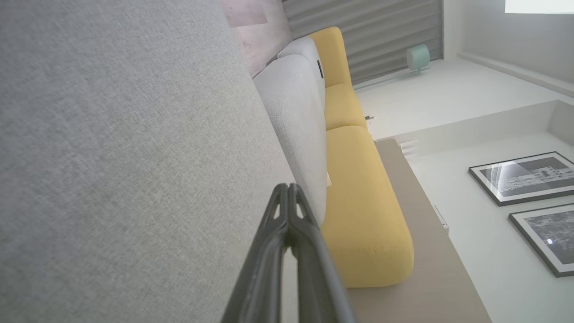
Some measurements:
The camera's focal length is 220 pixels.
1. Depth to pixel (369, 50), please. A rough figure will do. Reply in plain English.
Approximately 330 cm.
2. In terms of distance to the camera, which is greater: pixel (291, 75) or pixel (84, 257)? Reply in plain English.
Pixel (291, 75) sits farther back.
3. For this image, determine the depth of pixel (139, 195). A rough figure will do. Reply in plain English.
Depth: 14 cm.
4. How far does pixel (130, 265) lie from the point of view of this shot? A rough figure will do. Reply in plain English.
Roughly 13 cm from the viewpoint.
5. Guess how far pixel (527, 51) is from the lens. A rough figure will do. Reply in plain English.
Pixel (527, 51) sits about 203 cm away.
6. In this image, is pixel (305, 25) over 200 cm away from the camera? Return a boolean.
true
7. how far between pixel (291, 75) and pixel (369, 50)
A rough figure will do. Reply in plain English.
Roughly 298 cm in a straight line.
